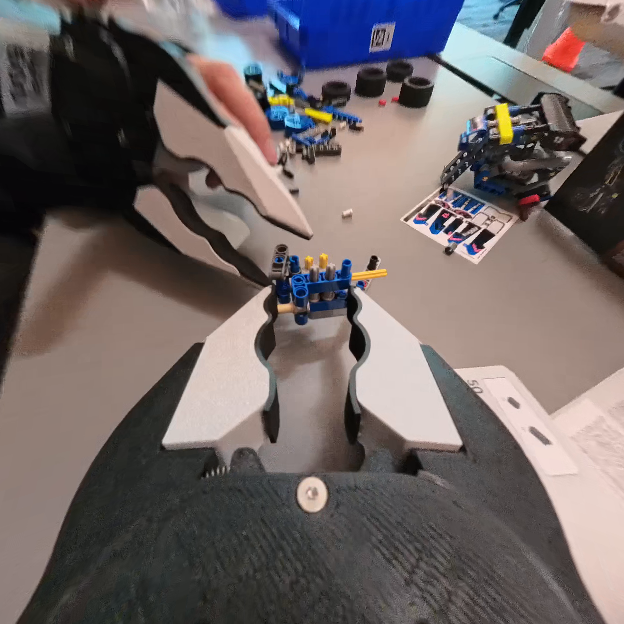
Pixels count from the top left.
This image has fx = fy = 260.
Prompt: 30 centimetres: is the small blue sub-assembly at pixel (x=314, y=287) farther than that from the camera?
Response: No

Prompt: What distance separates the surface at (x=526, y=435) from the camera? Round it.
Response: About 14 centimetres

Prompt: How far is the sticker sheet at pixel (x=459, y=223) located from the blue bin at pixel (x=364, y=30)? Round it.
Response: About 41 centimetres

